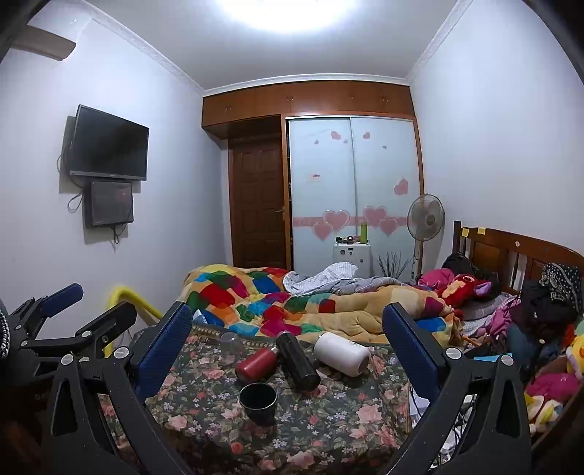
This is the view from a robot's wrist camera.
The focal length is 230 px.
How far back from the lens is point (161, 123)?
64.8 in
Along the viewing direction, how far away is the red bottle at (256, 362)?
19.4 in
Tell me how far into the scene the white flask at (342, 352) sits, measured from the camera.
18.9 in
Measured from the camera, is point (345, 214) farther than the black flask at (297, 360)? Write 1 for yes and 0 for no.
1
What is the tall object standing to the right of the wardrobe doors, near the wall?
A pedestal fan
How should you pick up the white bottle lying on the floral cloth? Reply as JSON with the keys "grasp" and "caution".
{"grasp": "close the fingers across the middle of its body, from opposite sides", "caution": "it is lying on its side and may roll, so approach slowly and avoid nudging it"}
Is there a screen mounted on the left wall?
Yes, there is.
